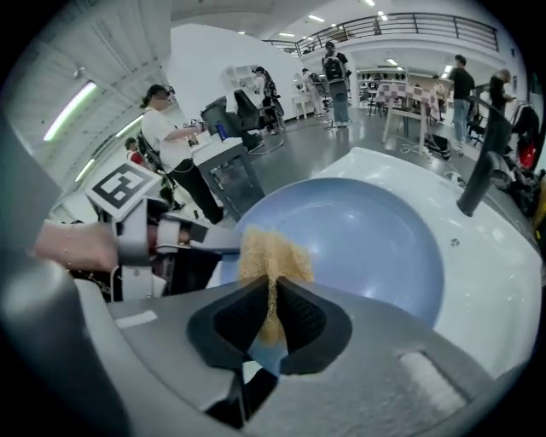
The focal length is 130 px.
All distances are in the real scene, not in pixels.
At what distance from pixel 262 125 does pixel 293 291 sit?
197.1cm

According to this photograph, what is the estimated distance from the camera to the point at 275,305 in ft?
0.326

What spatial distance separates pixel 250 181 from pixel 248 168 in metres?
0.120

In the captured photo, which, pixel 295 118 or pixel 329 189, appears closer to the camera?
pixel 329 189

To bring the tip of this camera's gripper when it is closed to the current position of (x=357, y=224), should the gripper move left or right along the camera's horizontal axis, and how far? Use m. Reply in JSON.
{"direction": "right", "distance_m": 0.117}

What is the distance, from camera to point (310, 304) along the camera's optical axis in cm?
6.6

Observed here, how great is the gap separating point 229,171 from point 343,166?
1201mm

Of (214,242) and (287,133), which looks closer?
(214,242)

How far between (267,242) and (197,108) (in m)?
3.011

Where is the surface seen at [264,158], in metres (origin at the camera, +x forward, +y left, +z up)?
(1.804, 0.110, 0.833)

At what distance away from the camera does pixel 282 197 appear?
201mm

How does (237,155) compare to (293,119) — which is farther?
(293,119)

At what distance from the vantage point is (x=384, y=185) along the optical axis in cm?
20.0

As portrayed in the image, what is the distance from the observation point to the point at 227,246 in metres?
0.135

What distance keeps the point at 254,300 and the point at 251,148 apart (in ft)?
7.958

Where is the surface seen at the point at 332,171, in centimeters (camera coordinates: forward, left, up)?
(27.2, -13.7, 9.8)

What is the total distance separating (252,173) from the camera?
1096 millimetres

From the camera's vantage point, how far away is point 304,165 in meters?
1.358

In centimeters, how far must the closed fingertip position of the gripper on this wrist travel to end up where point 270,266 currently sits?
0.9

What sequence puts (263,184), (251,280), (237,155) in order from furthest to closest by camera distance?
(263,184) > (237,155) > (251,280)

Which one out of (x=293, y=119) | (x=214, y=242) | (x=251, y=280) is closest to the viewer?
(x=251, y=280)

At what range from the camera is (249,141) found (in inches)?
80.49

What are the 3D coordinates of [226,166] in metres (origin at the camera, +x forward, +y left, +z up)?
(1.342, 0.509, 0.535)

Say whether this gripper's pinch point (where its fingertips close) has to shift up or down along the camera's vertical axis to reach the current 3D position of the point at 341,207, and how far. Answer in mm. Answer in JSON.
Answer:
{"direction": "up", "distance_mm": 63}

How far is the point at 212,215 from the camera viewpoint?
4.663 feet

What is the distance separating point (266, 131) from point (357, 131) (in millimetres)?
2000

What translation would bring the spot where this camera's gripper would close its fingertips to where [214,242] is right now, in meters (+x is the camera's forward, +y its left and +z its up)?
(0.021, 0.054, 0.024)
